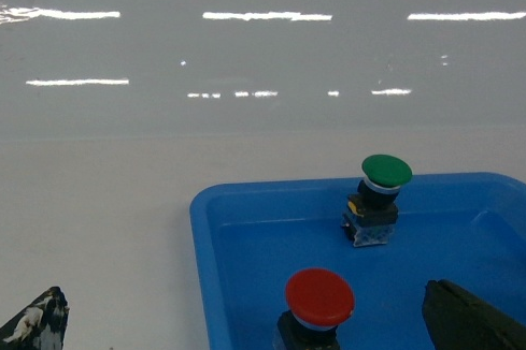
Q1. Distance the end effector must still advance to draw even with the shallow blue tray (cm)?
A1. 25.9 cm

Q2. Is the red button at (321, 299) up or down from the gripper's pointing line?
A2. Down

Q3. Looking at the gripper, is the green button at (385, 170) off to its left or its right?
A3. Right

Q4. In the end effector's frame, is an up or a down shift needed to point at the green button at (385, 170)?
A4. Down

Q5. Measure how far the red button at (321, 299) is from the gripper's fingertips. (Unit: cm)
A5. 15.0 cm

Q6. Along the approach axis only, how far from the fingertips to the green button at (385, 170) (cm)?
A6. 23.0 cm

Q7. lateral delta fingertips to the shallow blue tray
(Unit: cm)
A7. 23.5 cm right

